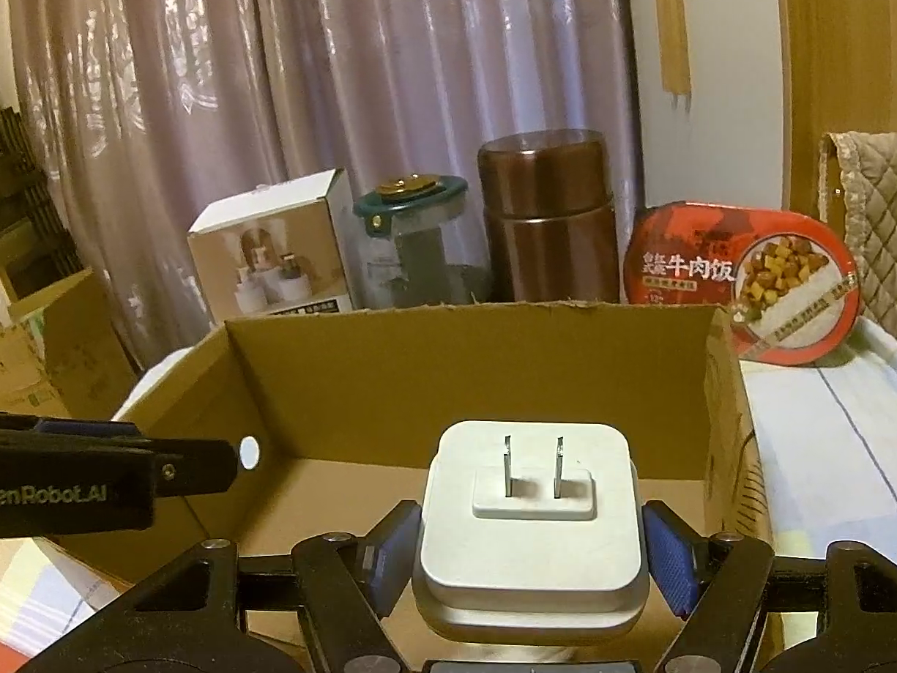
Q1. For a 2.4cm opening, is the white square plug adapter at (531, 552) narrow enough? (Y/N)
A1. N

